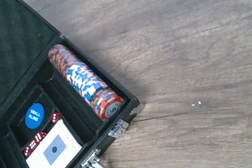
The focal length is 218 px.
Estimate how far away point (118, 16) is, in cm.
38.1
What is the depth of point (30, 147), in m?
0.363
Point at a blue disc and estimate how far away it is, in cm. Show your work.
Pixel: (34, 114)
Edge pixels: (29, 128), (41, 104)
Span in pixels = √((41 - 29)² + (128 - 104)²) = 27 px
Physical span ≈ 4.9 cm
Depth = focal length · physical span / span in pixels = 218 · 4.9 / 27 = 39.6 cm
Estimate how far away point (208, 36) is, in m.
0.284
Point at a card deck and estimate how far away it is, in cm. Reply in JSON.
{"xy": [53, 152], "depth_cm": 32.4}
